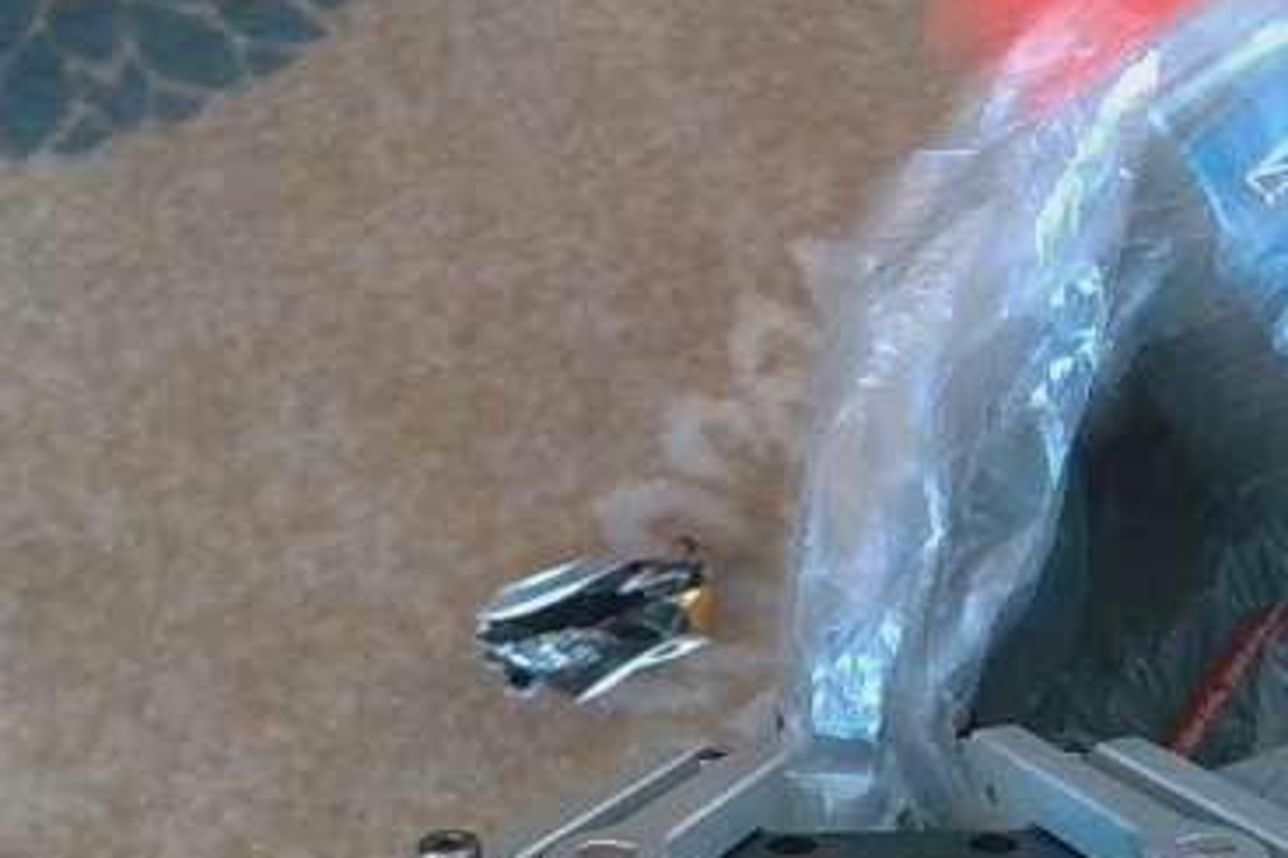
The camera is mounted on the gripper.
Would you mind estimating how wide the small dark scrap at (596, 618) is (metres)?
0.04 metres.

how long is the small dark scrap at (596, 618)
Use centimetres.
8 centimetres.

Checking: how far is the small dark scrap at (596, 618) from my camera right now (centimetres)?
45 centimetres.

